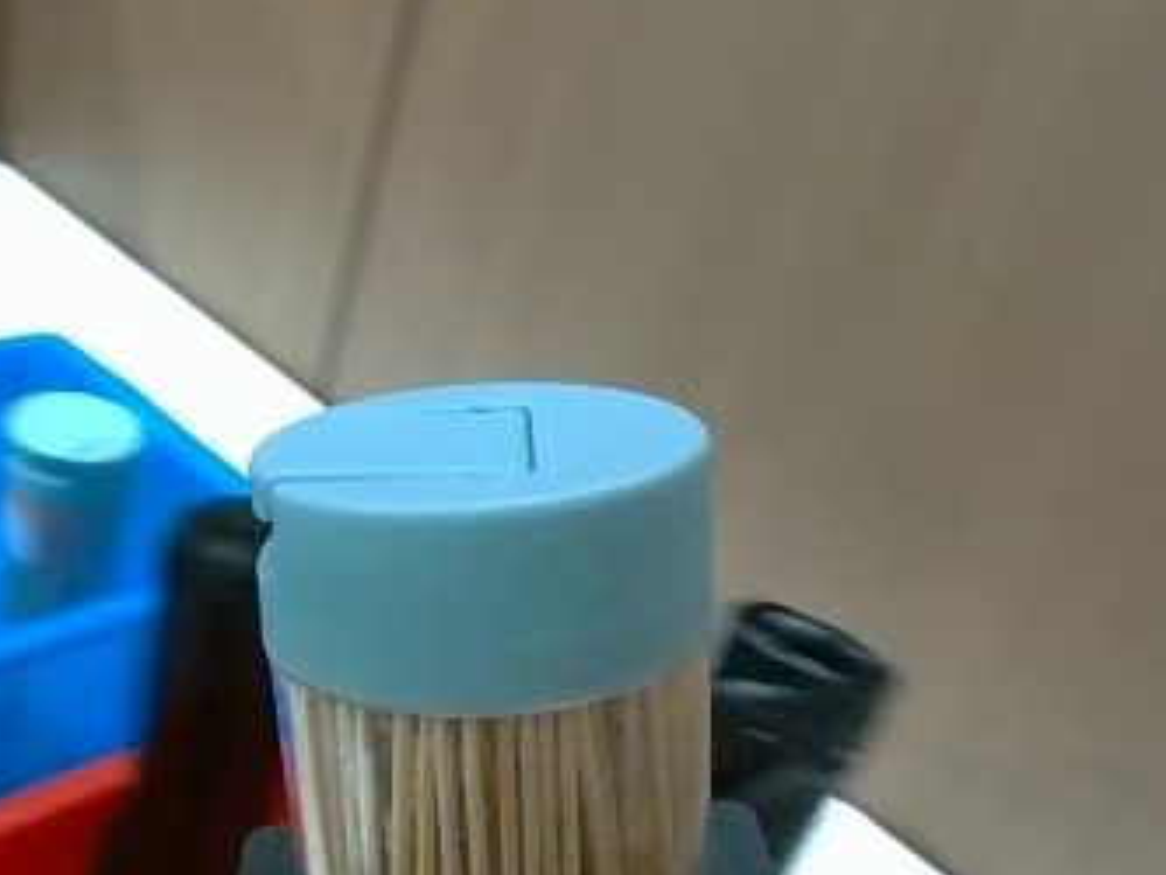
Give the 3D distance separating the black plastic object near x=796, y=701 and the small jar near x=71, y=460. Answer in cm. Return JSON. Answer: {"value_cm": 27.0}
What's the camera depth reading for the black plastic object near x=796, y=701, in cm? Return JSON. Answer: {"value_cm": 33.7}
